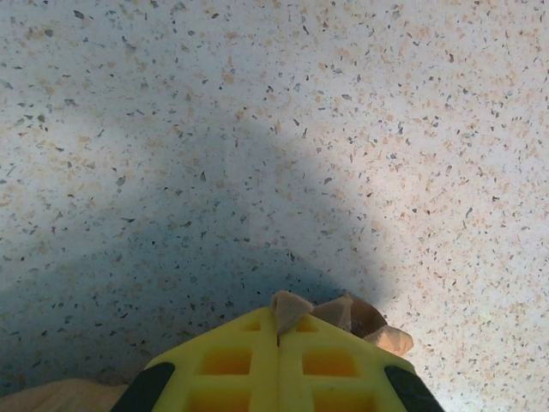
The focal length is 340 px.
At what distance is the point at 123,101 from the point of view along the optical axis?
13.5 cm

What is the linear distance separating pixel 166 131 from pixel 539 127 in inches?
7.92

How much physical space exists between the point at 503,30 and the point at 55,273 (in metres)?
0.25

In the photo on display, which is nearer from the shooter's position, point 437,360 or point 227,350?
point 227,350

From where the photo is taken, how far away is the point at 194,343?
2.78 inches

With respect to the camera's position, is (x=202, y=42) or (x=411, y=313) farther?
(x=411, y=313)

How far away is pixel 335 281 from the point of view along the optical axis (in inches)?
6.62

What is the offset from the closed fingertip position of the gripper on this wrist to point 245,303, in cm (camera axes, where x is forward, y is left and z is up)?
(6.5, 1.5, -1.2)

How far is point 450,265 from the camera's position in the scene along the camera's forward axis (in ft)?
0.60

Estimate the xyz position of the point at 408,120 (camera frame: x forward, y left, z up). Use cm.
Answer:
(16.7, -6.7, 4.3)

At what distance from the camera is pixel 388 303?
6.98 inches

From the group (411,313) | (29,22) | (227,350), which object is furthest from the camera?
(411,313)

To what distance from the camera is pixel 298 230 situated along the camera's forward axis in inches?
6.30

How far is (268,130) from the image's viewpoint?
5.93 inches

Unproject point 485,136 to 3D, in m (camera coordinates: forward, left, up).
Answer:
(0.179, -0.114, 0.037)

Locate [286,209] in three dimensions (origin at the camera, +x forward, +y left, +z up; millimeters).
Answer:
(157, -6, -2)

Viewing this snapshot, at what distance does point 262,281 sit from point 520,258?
0.16 meters

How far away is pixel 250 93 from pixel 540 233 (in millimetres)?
188

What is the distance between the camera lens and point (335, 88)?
15.6cm

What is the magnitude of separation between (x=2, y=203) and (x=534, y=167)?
26.4cm

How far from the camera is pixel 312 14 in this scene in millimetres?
149

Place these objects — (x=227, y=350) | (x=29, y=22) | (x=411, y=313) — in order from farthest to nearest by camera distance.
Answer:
1. (x=411, y=313)
2. (x=29, y=22)
3. (x=227, y=350)

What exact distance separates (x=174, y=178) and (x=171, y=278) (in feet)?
0.14

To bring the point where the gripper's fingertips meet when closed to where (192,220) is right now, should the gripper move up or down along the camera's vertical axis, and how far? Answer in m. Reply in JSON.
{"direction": "up", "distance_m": 0.028}

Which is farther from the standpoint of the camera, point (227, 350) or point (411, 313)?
point (411, 313)

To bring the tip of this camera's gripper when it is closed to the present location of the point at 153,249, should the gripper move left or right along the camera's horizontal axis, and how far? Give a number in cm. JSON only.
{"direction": "left", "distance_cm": 5.4}

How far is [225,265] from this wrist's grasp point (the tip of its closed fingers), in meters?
0.07
